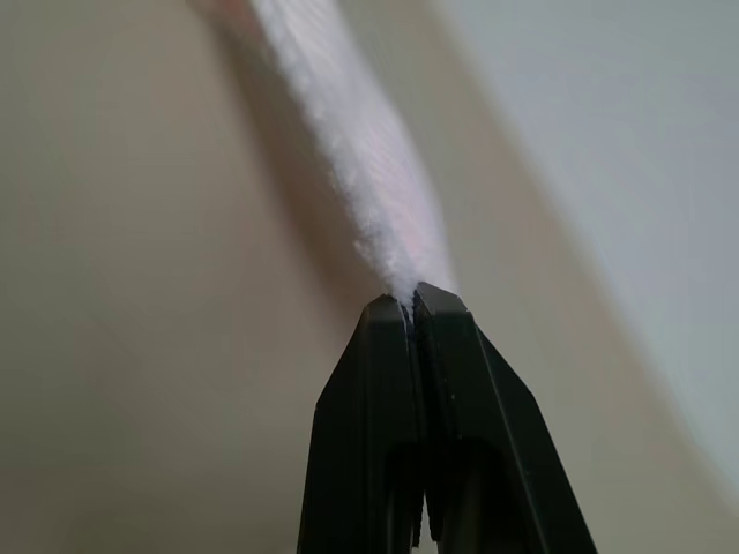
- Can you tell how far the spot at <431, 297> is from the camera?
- 0.084 m
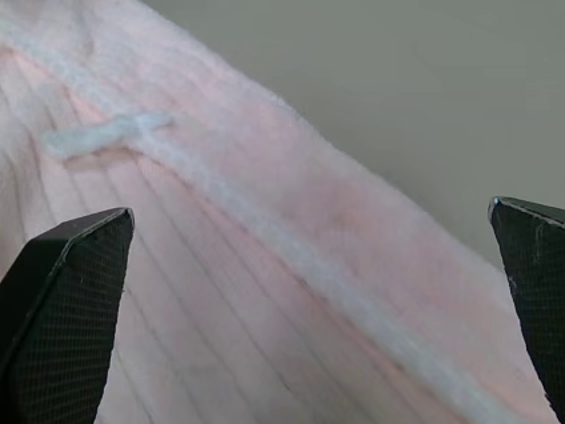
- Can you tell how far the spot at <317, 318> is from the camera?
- 0.162 m
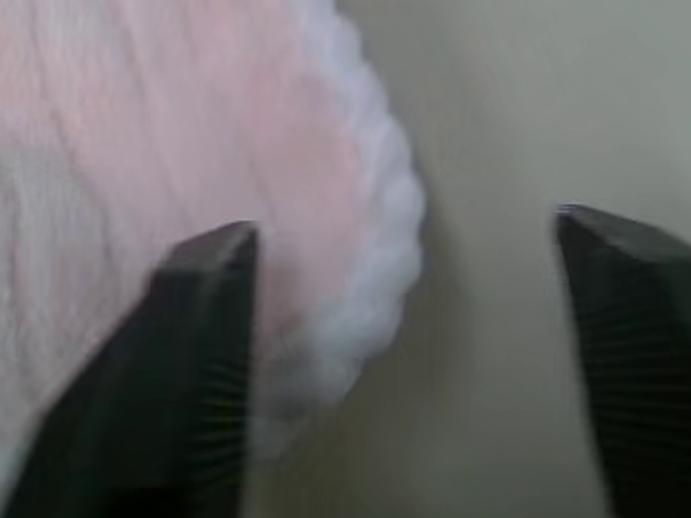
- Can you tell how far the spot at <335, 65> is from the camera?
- 0.121 m
